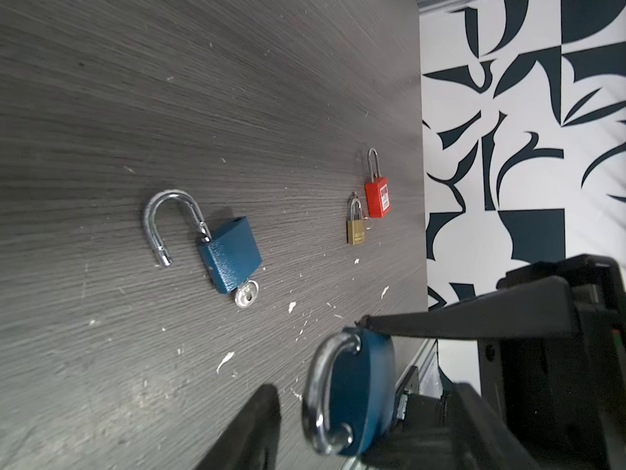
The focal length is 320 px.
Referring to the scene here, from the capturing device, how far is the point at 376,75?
0.47 m

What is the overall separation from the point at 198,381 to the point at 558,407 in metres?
0.20

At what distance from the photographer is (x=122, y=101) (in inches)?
6.96

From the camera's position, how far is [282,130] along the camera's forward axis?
0.931ft

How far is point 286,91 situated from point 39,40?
0.17 metres

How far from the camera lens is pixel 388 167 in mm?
515

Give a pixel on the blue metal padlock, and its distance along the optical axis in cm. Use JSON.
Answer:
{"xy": [366, 393], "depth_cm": 10.7}

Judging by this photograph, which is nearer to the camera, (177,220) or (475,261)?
(177,220)

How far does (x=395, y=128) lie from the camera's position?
547 mm

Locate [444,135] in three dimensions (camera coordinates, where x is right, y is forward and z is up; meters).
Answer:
(0.329, 0.740, 0.229)

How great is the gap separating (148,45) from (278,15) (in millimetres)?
137

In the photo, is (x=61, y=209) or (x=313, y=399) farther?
(x=61, y=209)

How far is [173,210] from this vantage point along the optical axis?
0.20 metres

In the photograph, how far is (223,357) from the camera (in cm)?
23.2

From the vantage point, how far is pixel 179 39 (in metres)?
0.20

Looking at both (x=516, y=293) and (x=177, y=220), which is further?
(x=177, y=220)

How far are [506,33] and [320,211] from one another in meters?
0.67

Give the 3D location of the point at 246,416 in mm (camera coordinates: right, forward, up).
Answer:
(-15, 85, -42)
